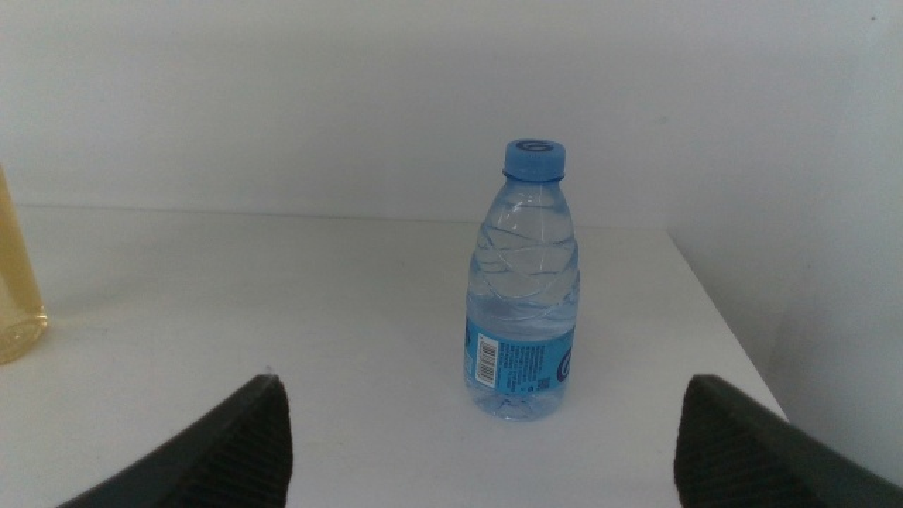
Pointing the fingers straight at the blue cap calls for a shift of 3.6 centimetres right and 0.8 centimetres up.
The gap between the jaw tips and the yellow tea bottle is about 42.5 centimetres.
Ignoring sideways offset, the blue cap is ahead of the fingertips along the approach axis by 22.4 centimetres.
